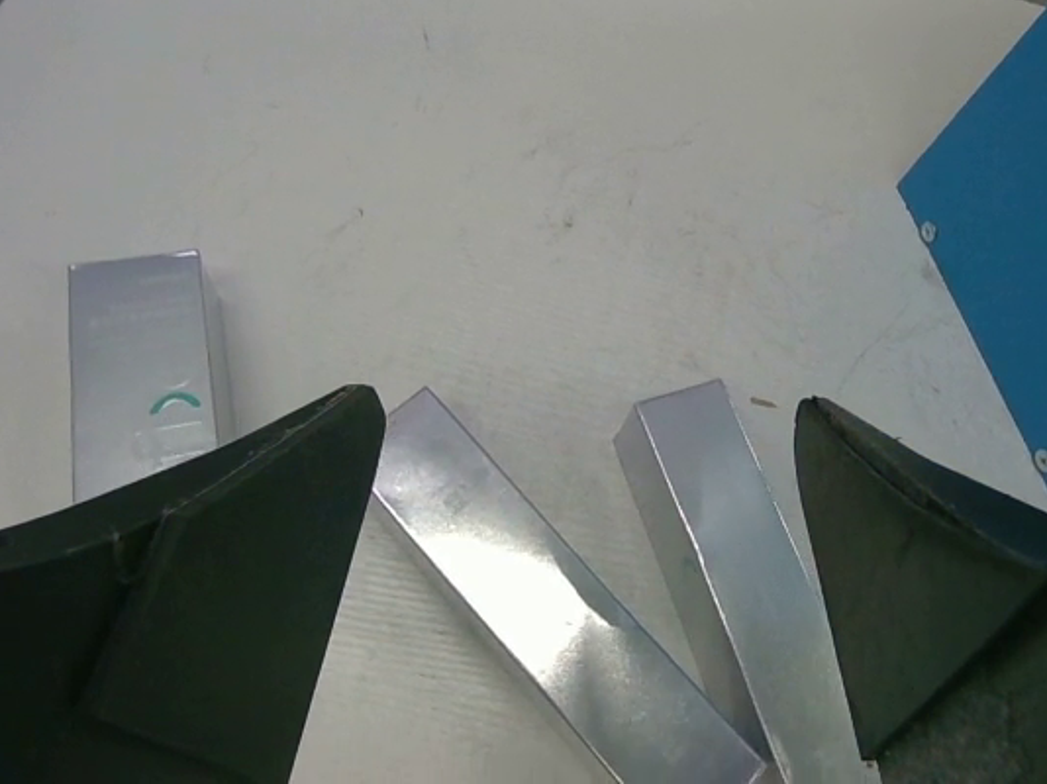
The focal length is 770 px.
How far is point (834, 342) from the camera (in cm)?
36.9
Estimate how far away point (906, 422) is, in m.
0.356
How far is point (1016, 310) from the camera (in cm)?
35.8
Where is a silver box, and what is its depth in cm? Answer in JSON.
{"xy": [608, 681], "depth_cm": 24.1}
